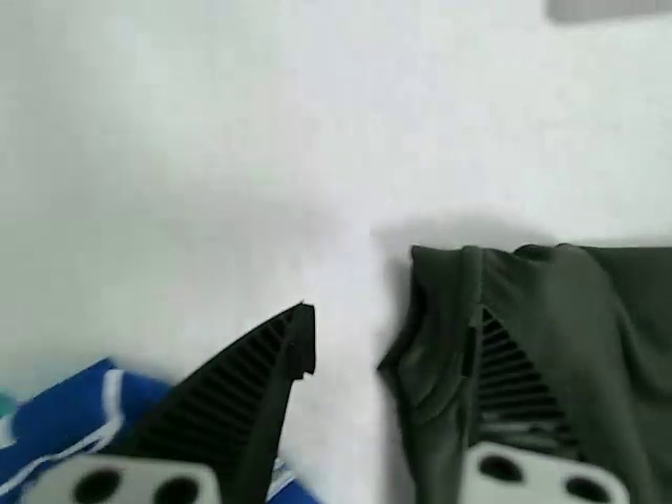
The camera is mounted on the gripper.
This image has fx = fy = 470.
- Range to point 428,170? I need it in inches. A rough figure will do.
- around 7 in
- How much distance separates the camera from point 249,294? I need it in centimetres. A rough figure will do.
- around 19 cm
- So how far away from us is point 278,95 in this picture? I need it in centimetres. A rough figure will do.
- around 18 cm
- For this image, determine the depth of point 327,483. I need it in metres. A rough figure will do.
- around 0.20 m
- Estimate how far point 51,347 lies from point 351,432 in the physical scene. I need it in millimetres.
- around 132 mm
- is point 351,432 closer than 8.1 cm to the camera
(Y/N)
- N
